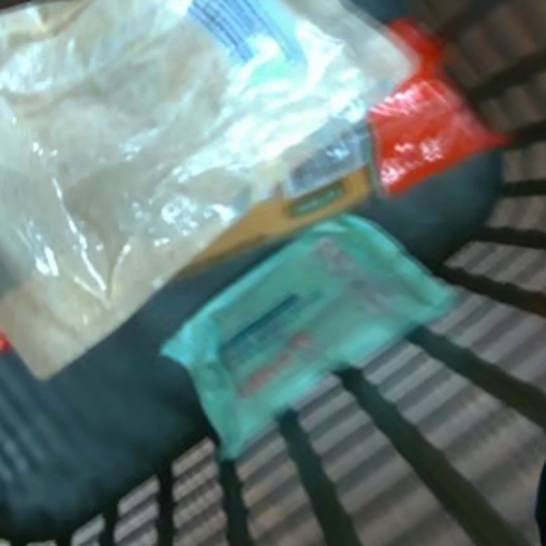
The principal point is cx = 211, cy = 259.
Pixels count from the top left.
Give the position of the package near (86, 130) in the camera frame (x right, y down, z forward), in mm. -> (-57, -59, 276)
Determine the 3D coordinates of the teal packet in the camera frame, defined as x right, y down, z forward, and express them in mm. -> (66, 17, 304)
